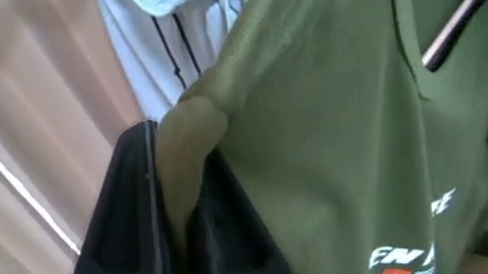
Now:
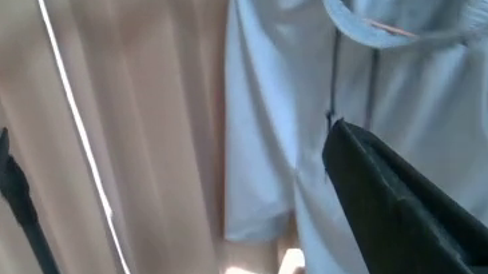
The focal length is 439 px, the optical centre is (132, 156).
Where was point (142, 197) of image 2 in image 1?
[70, 194]
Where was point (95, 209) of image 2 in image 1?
[30, 220]
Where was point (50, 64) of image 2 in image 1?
out of view
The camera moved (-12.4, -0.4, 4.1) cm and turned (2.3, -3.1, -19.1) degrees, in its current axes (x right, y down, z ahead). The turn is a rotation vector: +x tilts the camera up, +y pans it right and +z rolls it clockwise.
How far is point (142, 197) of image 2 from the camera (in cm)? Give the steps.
Same point in image 1: (70, 194)
Lens distortion: small
With the camera's turn undone = (70, 194) rotated by (-2.3, 3.1, 19.1) degrees = (82, 193)
Shift in x = 82 - 142 = -60 px
Pixels from centre = 82 - 132 = -50 px
Depth = (focal length · move right - pixels from centre · move ahead) / shift = (439 · (-12.4) - (-50) · 4.1) / (-60) = (-5443.6 - (-205)) / (-60) = -5238.6 / (-60) = 87.3 cm
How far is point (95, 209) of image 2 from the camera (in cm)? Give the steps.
Same point in image 1: (30, 220)
Lens distortion: small
With the camera's turn undone = (30, 220) rotated by (-2.3, 3.1, 19.1) degrees = (36, 204)
Shift in x = 36 - 95 = -59 px
Pixels from centre = 36 - 132 = -96 px
Depth = (focal length · move right - pixels from centre · move ahead) / shift = (439 · (-12.4) - (-96) · 4.1) / (-59) = (-5443.6 - (-393.6)) / (-59) = -5050 / (-59) = 85.6 cm
